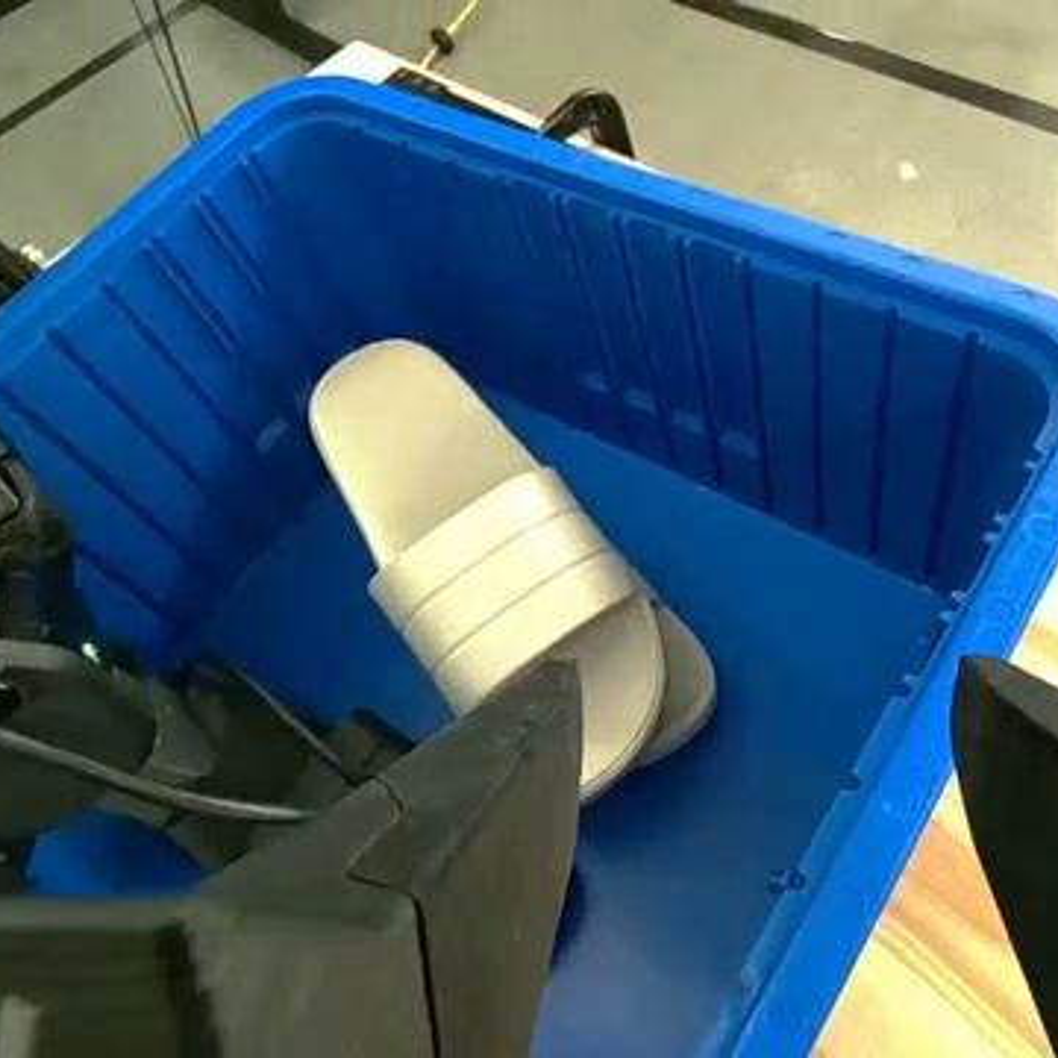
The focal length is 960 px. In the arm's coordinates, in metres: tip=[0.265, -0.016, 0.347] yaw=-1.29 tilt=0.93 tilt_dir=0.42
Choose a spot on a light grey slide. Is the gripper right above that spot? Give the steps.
Light grey slide: at (480, 559)
Going straight down, the gripper lands at: (817, 932)
Offset right in the image: about -0.133 m
Offset up in the image: about 0.161 m
Image right, in the arm's axes = (cos(yaw), sin(yaw)) = (cos(-1.29), sin(-1.29)) = (0.277, -0.961)
Image up, in the arm's axes = (-sin(yaw), cos(yaw)) = (0.961, 0.277)
Move = offset right * image right + offset up * image up = -0.133 * (0.277, -0.961) + 0.161 * (0.961, 0.277) = (0.118, 0.172) m
Target = tip + move = (0.265, -0.016) + (0.118, 0.172) = (0.383, 0.156) m
Distance to move = sqrt(0.118^2 + 0.172^2) = 0.209 m
Lined up (within 0.02 m)? 0.209 >= 0.02, so no
